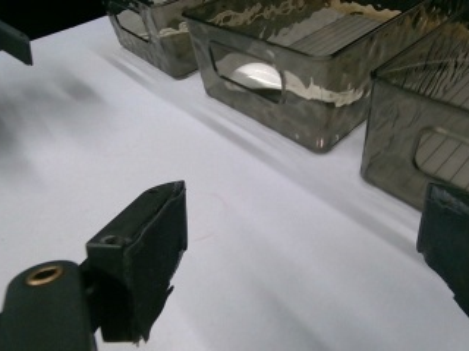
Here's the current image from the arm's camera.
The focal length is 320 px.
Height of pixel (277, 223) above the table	0.00 m
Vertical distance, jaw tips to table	0.08 m
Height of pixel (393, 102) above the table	0.07 m
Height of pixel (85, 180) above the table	0.00 m
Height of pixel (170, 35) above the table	0.05 m
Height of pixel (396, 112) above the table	0.06 m
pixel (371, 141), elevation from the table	0.03 m
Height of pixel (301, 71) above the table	0.06 m
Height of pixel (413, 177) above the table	0.02 m
